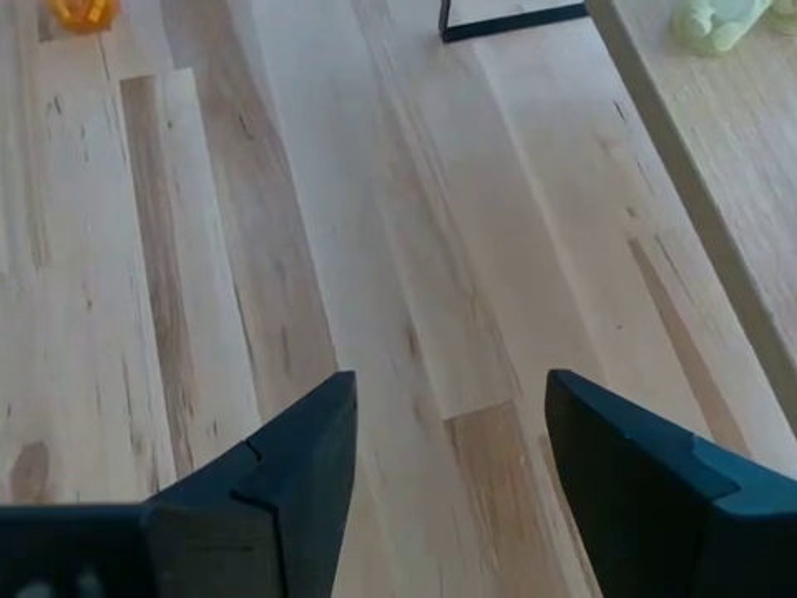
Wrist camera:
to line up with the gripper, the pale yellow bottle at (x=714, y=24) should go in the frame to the left.
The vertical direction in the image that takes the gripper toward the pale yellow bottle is up.
